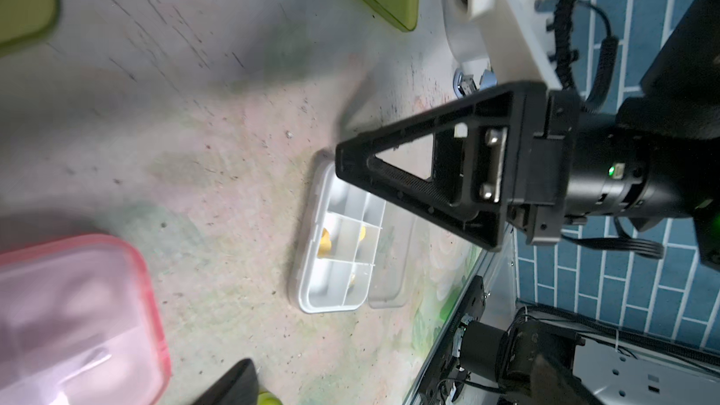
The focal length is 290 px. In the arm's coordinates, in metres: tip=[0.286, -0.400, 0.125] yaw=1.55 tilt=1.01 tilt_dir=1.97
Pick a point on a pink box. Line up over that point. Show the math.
Pink box: at (64, 323)
Where the gripper would land: (225, 283)
Offset right in the image: about -0.059 m
Offset up in the image: about 0.012 m, after correcting for the viewing angle (in raw pixels, the point is below the landing spot)
Image right, in the arm's axes = (cos(yaw), sin(yaw)) = (cos(1.55), sin(1.55)) = (0.021, 1.000)
Image up, in the arm's axes = (-sin(yaw), cos(yaw)) = (-1.000, 0.021)
Move = offset right * image right + offset up * image up = -0.059 * (0.021, 1.000) + 0.012 * (-1.000, 0.021) = (-0.013, -0.059) m
Goal = tip + move = (0.286, -0.400) + (-0.013, -0.059) = (0.273, -0.459) m
Distance to move = sqrt((-0.013)^2 + (-0.059)^2) = 0.060 m
Already lined up (within 0.02 m)? 0.060 >= 0.02, so no
